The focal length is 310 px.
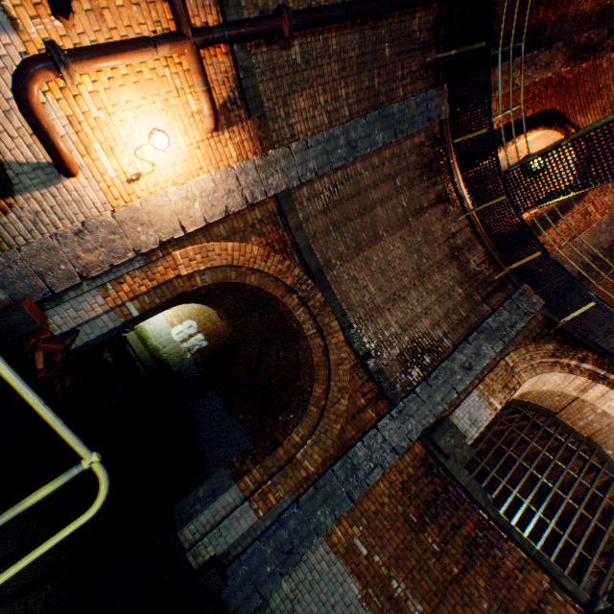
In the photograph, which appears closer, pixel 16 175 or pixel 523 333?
pixel 16 175

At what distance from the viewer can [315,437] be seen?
5.64m

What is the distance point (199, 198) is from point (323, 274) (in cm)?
272

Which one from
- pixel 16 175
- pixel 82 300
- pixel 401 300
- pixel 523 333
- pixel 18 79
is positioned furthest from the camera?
pixel 523 333

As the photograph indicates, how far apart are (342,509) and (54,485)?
4.82m

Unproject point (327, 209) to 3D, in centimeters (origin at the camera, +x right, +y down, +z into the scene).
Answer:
(43, -201, 634)

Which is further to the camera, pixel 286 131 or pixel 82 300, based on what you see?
pixel 286 131

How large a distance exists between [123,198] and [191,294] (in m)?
1.89

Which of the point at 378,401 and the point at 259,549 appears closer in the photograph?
the point at 259,549

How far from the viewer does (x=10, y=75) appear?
3355 mm

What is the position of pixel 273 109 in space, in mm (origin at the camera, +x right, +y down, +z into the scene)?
(-565, -3364, 5238)

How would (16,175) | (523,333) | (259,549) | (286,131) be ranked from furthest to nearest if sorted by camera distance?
(523,333) > (286,131) > (259,549) > (16,175)

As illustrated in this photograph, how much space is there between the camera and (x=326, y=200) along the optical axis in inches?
248

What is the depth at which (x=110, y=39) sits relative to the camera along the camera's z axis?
3.71 meters

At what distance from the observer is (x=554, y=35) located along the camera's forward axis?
26.0 feet

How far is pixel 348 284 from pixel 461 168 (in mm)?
4548

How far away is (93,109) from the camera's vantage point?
3891 mm

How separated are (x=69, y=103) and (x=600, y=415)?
12661mm

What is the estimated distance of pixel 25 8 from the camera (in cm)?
320

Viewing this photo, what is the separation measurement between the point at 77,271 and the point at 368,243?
17.6ft

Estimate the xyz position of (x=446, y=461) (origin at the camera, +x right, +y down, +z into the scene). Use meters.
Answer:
(2.68, 2.98, 5.90)

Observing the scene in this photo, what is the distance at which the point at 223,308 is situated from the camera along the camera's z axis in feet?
48.6

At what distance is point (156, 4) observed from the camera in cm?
380
